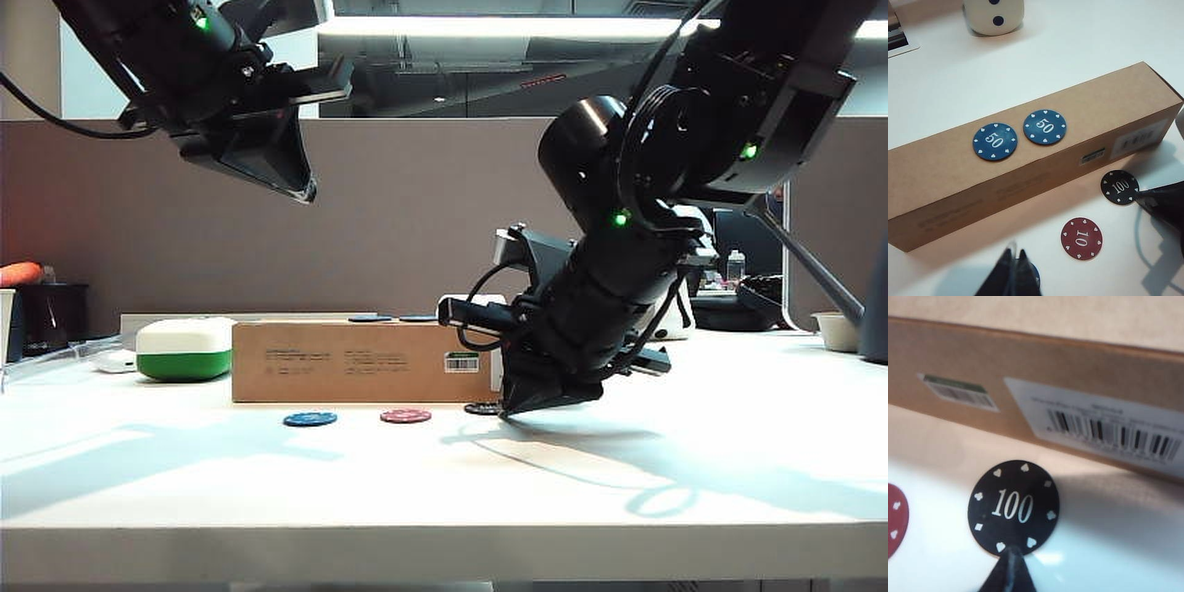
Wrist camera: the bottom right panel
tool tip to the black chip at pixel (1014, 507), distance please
2.1 centimeters
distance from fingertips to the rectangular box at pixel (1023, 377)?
5.9 centimeters
